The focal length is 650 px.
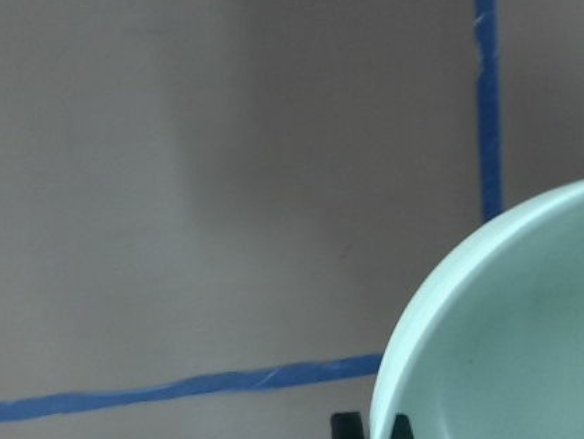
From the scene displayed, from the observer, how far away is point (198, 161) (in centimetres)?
28.2

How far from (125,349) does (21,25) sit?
143 mm

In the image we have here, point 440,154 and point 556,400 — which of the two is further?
point 440,154

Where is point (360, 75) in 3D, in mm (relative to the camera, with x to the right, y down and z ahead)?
(30, -63, 281)

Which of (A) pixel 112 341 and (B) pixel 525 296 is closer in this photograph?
(B) pixel 525 296

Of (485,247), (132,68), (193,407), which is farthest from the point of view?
(193,407)

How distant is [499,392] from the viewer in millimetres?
178

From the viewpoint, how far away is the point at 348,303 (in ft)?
0.974

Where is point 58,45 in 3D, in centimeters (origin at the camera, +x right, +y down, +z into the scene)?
(-9.6, -7.1, 27.1)

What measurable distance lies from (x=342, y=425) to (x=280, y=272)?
0.478 ft

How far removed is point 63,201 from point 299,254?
10.3 cm

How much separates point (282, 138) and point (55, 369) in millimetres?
143

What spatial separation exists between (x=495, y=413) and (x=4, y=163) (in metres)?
0.216

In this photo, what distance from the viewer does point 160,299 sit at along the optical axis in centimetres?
29.0

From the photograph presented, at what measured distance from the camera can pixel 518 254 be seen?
167mm

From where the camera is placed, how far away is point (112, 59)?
273mm

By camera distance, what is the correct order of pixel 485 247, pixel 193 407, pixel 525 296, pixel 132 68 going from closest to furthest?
1. pixel 485 247
2. pixel 525 296
3. pixel 132 68
4. pixel 193 407

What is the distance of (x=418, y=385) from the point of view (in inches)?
6.72

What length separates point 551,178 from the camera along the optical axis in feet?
0.963

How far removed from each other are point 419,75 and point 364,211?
0.064 meters

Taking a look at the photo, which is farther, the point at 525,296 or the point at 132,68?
the point at 132,68

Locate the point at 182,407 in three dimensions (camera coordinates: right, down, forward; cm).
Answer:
(-5.0, 8.5, 29.7)

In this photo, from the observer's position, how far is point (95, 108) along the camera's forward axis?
0.276 m
